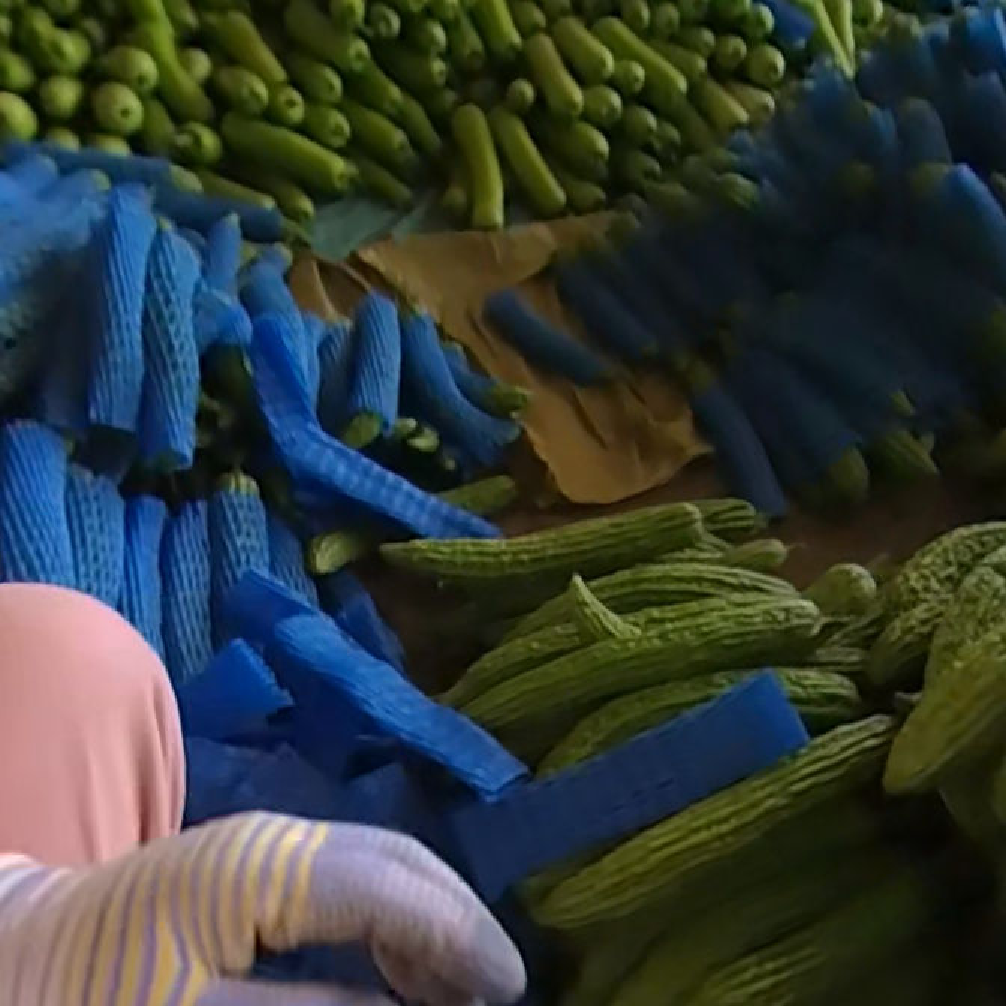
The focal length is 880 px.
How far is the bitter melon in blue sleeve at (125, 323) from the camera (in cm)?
81.7
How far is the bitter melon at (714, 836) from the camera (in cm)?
57.7
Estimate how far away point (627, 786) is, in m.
0.575
